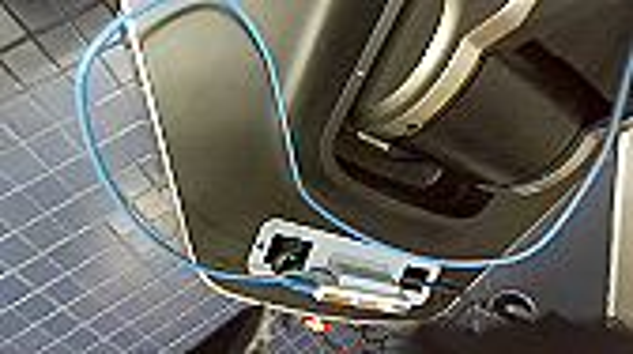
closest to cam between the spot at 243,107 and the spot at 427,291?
The closer one is the spot at 243,107.
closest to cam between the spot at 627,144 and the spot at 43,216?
The closer one is the spot at 43,216.
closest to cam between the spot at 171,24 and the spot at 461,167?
The closer one is the spot at 171,24.
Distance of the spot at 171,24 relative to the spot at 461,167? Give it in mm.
It's about 237 millimetres.
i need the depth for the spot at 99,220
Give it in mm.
Depth: 576 millimetres.
